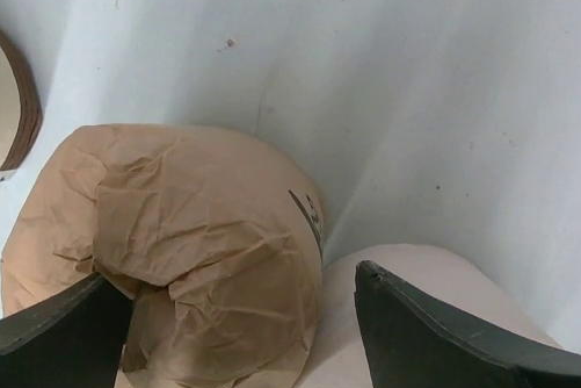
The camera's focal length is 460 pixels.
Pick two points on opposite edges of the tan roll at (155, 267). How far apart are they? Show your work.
Actual size ≈ 9.5 cm
Endpoints: (22, 207), (312, 339)
Size in pixels = √((312 - 22)² + (339 - 207)²) = 319 px
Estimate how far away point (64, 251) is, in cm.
12.1
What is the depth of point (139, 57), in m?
0.242
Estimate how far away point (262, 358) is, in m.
0.124
